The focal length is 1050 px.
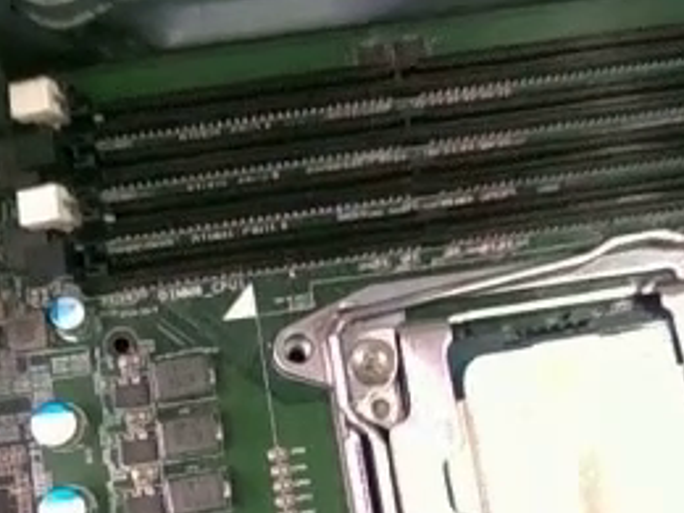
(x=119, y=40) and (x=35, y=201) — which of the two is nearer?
(x=35, y=201)

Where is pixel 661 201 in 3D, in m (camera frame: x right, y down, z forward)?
(0.061, -0.011, 0.204)

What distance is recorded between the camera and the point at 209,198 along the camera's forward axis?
196mm

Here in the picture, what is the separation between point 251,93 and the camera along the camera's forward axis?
0.20 metres

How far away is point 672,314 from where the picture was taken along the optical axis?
0.19 m

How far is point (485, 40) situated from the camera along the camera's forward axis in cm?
21.1

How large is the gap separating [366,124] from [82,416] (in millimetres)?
76

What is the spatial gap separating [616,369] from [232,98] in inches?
3.44

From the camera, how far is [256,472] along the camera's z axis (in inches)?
7.40

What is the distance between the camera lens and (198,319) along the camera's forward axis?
0.636 feet

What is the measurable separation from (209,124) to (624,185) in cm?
8.1

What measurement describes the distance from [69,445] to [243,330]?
38 mm

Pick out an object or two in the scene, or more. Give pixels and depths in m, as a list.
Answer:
- square metal-framed socket (369,395): 0.188 m
- cpu (593,466): 0.185 m

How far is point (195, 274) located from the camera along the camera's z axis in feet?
0.64

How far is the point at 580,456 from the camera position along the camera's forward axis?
0.608 ft

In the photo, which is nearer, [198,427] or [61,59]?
[198,427]

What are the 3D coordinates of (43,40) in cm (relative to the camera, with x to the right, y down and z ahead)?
(-5.7, -4.1, 19.5)

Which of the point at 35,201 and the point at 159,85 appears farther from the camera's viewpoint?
the point at 159,85
